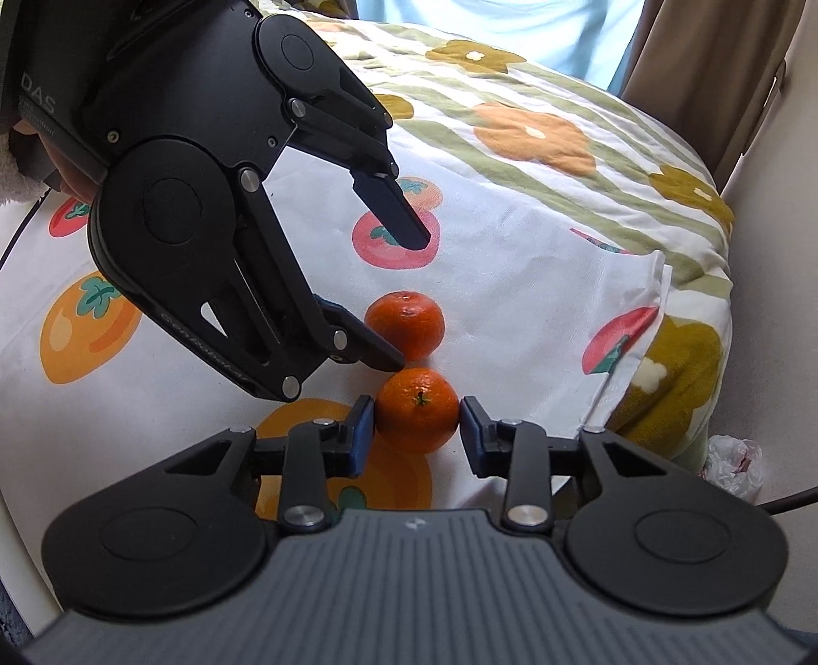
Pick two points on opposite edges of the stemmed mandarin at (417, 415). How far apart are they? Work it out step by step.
Physical span ~ 3.3 cm
Edge pixels: (417, 367), (417, 454)
Apparent span = 454 - 367 = 87 px
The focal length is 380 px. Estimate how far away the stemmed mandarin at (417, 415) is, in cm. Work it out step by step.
Distance from the camera = focal length * physical span / apparent span = 380 * 3.3 / 87 = 14.4 cm
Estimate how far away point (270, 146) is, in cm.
11.2
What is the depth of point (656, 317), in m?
0.20
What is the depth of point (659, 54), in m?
0.81
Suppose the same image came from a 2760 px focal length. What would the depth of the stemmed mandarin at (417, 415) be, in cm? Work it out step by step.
Distance from the camera = focal length * physical span / apparent span = 2760 * 3.3 / 87 = 104.7 cm
